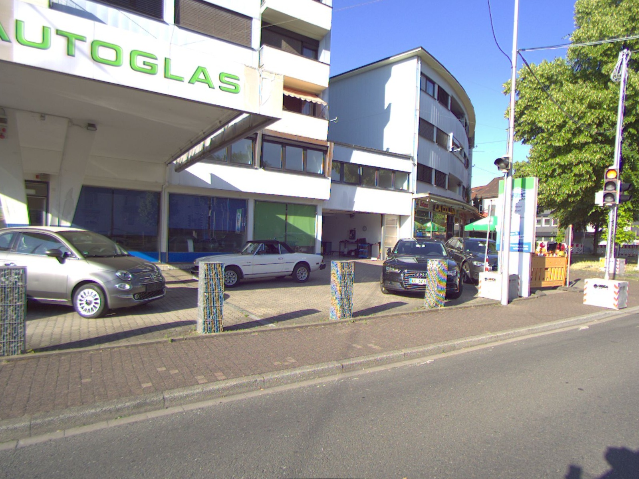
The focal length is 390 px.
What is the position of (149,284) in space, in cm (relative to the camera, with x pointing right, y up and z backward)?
(-320, -81, -747)

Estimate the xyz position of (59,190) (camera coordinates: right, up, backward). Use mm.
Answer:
(-6118, 1103, -9427)

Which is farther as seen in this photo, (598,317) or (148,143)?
(148,143)

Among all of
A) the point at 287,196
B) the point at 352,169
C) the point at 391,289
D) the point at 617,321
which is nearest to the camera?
the point at 617,321

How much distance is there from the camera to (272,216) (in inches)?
737

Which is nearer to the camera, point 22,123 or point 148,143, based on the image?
point 22,123

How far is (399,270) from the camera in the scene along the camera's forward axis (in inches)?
358

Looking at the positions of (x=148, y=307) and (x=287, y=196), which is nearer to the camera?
(x=148, y=307)

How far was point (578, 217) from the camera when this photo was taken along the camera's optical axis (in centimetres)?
3114

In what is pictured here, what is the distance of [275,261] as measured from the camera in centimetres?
1172

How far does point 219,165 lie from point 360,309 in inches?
432

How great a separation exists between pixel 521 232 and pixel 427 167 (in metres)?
15.5

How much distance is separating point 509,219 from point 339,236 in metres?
16.9

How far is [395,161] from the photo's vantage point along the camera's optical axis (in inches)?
888

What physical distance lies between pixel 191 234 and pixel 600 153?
18667mm

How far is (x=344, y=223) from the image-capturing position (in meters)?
26.6

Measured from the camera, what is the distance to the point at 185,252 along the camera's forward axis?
54.5ft

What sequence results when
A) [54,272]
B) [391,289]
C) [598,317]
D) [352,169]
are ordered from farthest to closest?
[352,169] → [391,289] → [598,317] → [54,272]

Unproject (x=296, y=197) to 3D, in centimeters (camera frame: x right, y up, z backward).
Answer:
(-109, 198, -1927)

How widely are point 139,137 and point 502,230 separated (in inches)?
399

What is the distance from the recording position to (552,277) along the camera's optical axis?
39.9 feet

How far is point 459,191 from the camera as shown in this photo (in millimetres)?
33861

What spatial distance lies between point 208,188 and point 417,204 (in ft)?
41.5
